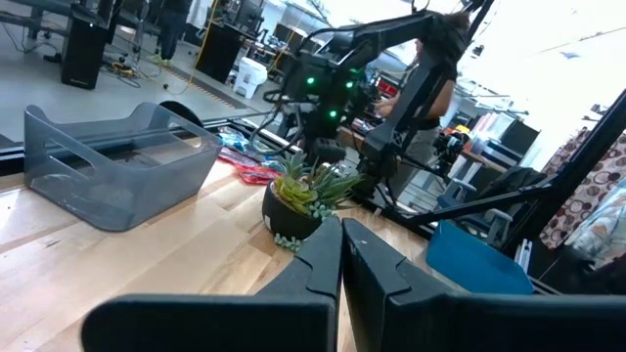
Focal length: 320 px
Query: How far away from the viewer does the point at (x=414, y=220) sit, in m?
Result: 0.749
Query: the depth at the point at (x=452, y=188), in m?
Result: 3.329
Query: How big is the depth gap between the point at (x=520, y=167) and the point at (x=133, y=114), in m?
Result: 2.503
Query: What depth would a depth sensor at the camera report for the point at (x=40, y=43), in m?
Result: 3.166
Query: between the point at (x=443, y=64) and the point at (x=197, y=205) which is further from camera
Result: point at (x=443, y=64)
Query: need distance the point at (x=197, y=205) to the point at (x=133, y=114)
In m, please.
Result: 0.163
